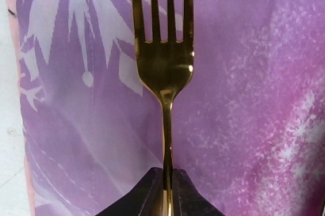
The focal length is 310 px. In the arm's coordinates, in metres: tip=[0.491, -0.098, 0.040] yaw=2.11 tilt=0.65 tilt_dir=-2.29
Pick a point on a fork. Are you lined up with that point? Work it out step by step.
Fork: pixel (164, 65)
Where the gripper would land if lowered vertically: (166, 174)
Error right in the image ≈ 0.002 m
Error up in the image ≈ 0.051 m
Image right, in the arm's axes = (cos(yaw), sin(yaw)) = (cos(2.11), sin(2.11)) = (-0.513, 0.858)
Image up, in the arm's axes = (-sin(yaw), cos(yaw)) = (-0.858, -0.513)
Move = error right * image right + error up * image up = 0.002 * (-0.513, 0.858) + 0.051 * (-0.858, -0.513) = (-0.045, -0.024) m
Target = tip + move = (0.491, -0.098) + (-0.045, -0.024) = (0.446, -0.122) m
Length of the move = sqrt((-0.045)^2 + (-0.024)^2) = 0.051 m
Lined up (within 0.02 m)? 0.051 >= 0.02, so no
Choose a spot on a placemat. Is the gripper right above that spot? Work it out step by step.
Placemat: pixel (263, 88)
Where the gripper would land if lowered vertically: (166, 174)
Error right in the image ≈ 0.043 m
Error up in the image ≈ 0.041 m
Image right, in the arm's axes = (cos(yaw), sin(yaw)) = (cos(2.11), sin(2.11)) = (-0.513, 0.858)
Image up, in the arm's axes = (-sin(yaw), cos(yaw)) = (-0.858, -0.513)
Move = error right * image right + error up * image up = 0.043 * (-0.513, 0.858) + 0.041 * (-0.858, -0.513) = (-0.057, 0.016) m
Target = tip + move = (0.491, -0.098) + (-0.057, 0.016) = (0.434, -0.082) m
Length of the move = sqrt((-0.057)^2 + 0.016^2) = 0.059 m
Lined up (within 0.02 m)? 0.059 >= 0.02, so no
